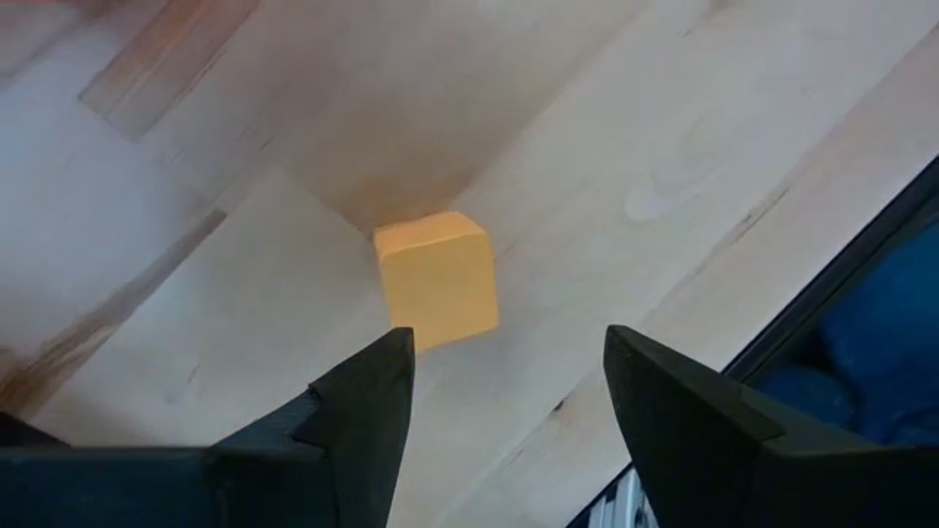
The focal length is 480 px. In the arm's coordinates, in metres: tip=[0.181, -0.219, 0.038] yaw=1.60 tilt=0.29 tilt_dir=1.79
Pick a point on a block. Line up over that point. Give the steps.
Block: pixel (435, 250)
Spot straight below the gripper: (490, 319)
Gap right in the picture ≈ -0.013 m
Gap up in the picture ≈ 0.019 m
Picture right, in the arm's axes = (cos(yaw), sin(yaw)) = (cos(1.60), sin(1.60)) = (-0.029, 1.000)
Picture up, in the arm's axes = (-sin(yaw), cos(yaw)) = (-1.000, -0.029)
Move = gap right · picture right + gap up · picture up = -0.013 · (-0.029, 1.000) + 0.019 · (-1.000, -0.029) = (-0.019, -0.014) m
Goal = tip + move = (0.181, -0.219) + (-0.019, -0.014) = (0.162, -0.233) m
Distance to move = √((-0.019)² + (-0.014)²) = 0.024 m
Lined up before the move (within 0.02 m)? 0.024 ≥ 0.02, so no
